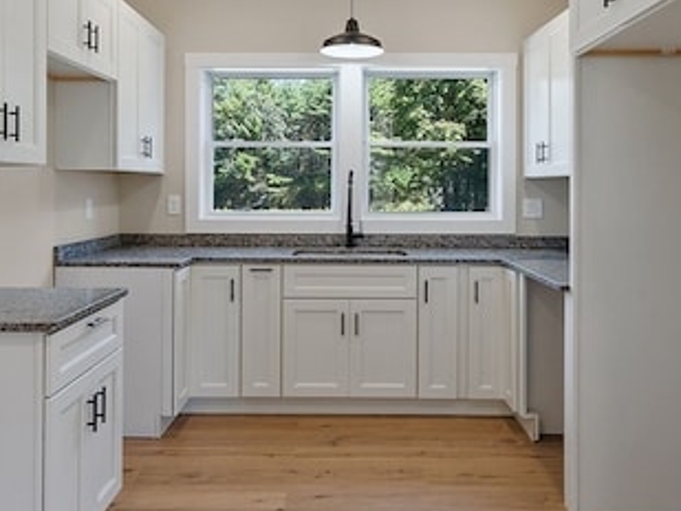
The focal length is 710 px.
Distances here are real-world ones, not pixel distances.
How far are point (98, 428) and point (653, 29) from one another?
2306mm

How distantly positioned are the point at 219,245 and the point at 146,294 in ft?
2.88

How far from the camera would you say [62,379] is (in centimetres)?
222

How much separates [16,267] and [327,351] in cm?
163

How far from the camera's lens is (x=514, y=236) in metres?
4.37

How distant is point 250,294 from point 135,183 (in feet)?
3.71

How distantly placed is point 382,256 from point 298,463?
1168 millimetres

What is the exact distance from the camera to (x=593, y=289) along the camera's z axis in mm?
2734

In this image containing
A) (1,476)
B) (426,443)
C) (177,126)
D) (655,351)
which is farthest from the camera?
(177,126)

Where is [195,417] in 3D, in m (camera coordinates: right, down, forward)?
(-0.80, 0.88, 4.02)

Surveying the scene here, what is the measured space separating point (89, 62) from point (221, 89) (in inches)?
56.1

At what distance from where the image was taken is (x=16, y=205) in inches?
123

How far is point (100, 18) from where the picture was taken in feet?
10.7

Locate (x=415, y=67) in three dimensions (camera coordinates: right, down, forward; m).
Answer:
(0.46, -1.17, 4.29)

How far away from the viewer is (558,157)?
3.64m

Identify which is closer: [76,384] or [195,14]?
[76,384]

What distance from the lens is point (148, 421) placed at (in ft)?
12.1

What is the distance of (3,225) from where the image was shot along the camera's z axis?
9.84 feet

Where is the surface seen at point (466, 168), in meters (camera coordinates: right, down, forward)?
(0.80, -0.56, 4.48)

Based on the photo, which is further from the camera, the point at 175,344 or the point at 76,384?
the point at 175,344

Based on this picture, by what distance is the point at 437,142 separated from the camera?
445cm

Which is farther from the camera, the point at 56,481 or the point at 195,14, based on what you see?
the point at 195,14

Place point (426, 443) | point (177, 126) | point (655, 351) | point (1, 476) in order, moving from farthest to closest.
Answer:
point (177, 126) → point (426, 443) → point (655, 351) → point (1, 476)
